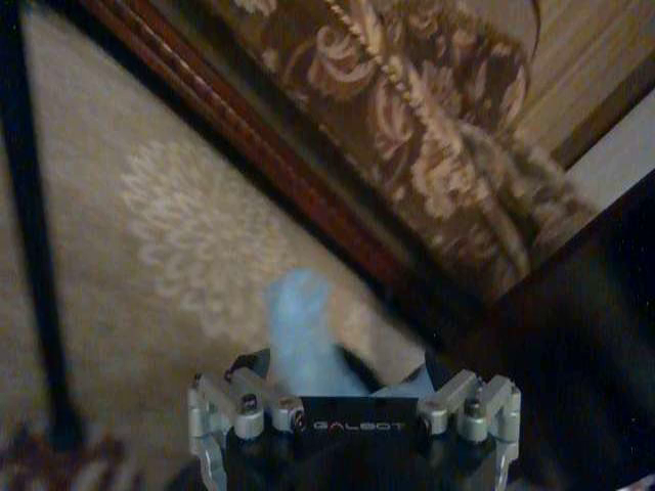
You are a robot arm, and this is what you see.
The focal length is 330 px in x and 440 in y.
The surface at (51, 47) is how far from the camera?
64.8 cm
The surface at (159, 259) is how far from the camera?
60.4 cm
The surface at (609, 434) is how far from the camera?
54.6 cm
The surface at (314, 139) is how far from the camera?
85.6 cm
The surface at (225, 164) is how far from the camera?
89.8 cm
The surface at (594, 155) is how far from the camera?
248.9 cm
